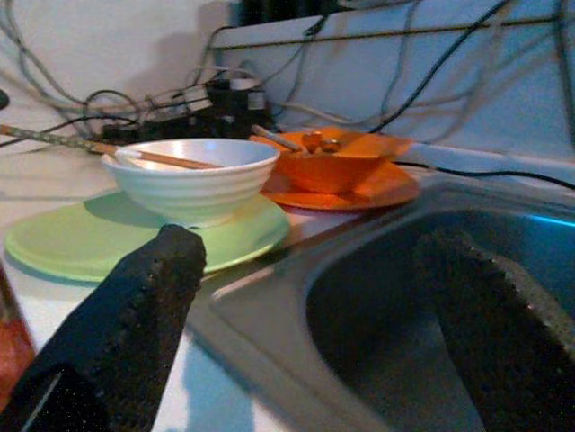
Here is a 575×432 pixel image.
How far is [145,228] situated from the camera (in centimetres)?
33.6

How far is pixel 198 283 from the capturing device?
9.8 cm

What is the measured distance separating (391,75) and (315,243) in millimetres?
370

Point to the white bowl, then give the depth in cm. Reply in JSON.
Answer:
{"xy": [193, 175], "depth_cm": 27.6}

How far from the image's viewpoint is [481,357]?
0.076 m

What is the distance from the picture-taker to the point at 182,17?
82.8cm

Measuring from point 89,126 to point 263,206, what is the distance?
0.546 metres

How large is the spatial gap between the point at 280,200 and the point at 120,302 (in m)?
0.350

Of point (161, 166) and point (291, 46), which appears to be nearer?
point (161, 166)

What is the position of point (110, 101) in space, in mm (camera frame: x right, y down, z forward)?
(-373, -234, 759)

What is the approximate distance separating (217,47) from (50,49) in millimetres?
356

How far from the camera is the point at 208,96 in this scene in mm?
754

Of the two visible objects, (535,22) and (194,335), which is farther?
(535,22)

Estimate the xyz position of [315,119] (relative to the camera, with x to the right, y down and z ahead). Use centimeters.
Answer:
(5.8, -18.3, 70.9)

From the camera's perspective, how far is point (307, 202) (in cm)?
41.1

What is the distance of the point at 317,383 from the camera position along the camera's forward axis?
179 mm

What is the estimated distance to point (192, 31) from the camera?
0.851 meters

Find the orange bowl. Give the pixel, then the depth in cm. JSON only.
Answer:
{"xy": [328, 157], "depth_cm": 38.4}

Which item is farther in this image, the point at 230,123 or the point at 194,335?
the point at 230,123
